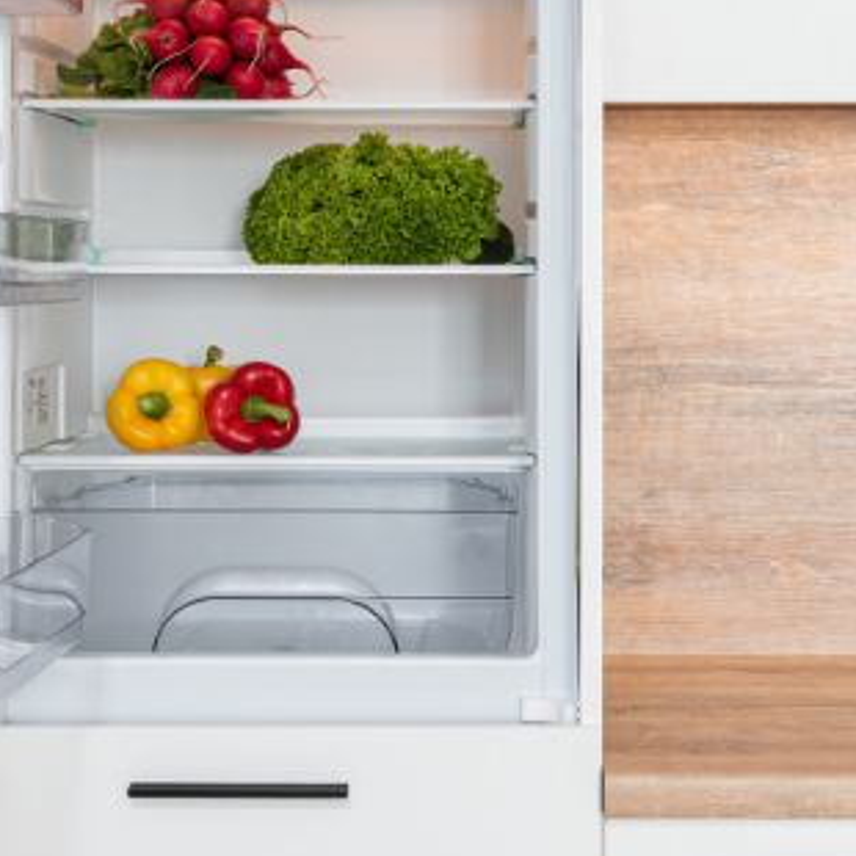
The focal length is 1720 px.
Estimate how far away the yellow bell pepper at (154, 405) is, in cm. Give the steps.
Edge pixels: (105, 405), (202, 405)
True size ≈ 10.8 cm
Size in the image = 202 − 105 = 97 px
Depth = focal length × true size / size in the image = 1720 × 10.8 / 97 = 191.5 cm
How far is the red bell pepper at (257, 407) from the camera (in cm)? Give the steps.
Edge pixels: (202, 408), (299, 408)
True size ≈ 10.8 cm
Size in the image = 299 − 202 = 97 px
Depth = focal length × true size / size in the image = 1720 × 10.8 / 97 = 191.5 cm
